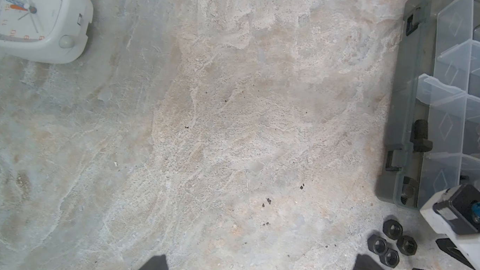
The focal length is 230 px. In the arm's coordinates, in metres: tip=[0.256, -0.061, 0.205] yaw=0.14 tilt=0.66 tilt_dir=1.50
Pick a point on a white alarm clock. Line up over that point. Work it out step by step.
White alarm clock: at (34, 13)
Spot straight below the gripper: (232, 207)
Gap right in the picture ≈ -0.215 m
Gap up in the picture ≈ 0.198 m
Picture right, in the arm's axes = (cos(yaw), sin(yaw)) = (cos(0.14), sin(0.14)) = (0.990, 0.140)
Picture up, in the arm's axes = (-sin(yaw), cos(yaw)) = (-0.140, 0.990)
Move = gap right × picture right + gap up × picture up = -0.215 × (0.990, 0.140) + 0.198 × (-0.140, 0.990) = (-0.241, 0.166) m
Target = tip + move = (0.256, -0.061) + (-0.241, 0.166) = (0.015, 0.105) m
Distance to move = √((-0.241)² + 0.166²) = 0.293 m
Lined up before moving (within 0.02 m)? 0.293 ≥ 0.02, so no
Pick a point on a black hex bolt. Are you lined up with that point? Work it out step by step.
Black hex bolt: at (406, 243)
Spot straight below the gripper: (232, 207)
Gap right in the picture ≈ 0.229 m
Gap up in the picture ≈ -0.048 m
Picture right, in the arm's axes = (cos(yaw), sin(yaw)) = (cos(0.14), sin(0.14)) = (0.990, 0.140)
Picture up, in the arm's axes = (-sin(yaw), cos(yaw)) = (-0.140, 0.990)
Move = gap right × picture right + gap up × picture up = 0.229 × (0.990, 0.140) + (-0.048) × (-0.140, 0.990) = (0.233, -0.015) m
Target = tip + move = (0.256, -0.061) + (0.233, -0.015) = (0.489, -0.076) m
Distance to move = √(0.233² + (-0.015)²) = 0.233 m
Lined up (within 0.02 m)? 0.233 ≥ 0.02, so no
